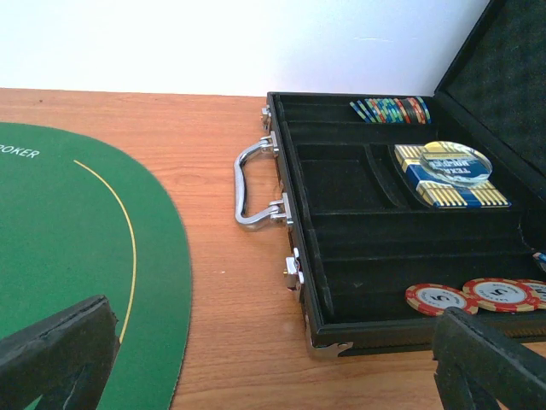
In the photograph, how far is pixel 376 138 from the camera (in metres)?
0.337

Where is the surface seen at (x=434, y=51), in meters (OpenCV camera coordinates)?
(0.205, -0.194, 0.420)

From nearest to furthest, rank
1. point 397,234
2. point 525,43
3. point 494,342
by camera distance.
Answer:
point 494,342, point 397,234, point 525,43

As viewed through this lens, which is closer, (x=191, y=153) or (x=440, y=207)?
(x=440, y=207)

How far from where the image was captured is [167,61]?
1.365 feet

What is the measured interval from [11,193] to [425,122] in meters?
0.408

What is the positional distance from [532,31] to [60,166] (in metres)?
0.454

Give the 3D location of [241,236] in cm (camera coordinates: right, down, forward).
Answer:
(-2.5, 2.4, 25.8)

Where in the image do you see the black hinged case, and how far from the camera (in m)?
[341, 283], 0.209 m

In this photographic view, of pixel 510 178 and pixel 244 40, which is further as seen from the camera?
pixel 244 40

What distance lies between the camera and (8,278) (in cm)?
21.4

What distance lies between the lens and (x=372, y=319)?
19.4 cm

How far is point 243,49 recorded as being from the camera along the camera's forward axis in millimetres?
410

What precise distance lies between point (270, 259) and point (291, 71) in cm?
28.4

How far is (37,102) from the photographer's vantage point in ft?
1.322

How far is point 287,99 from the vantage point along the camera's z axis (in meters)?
0.377

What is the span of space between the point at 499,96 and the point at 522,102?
0.029m

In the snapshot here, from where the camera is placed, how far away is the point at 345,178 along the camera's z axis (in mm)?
306
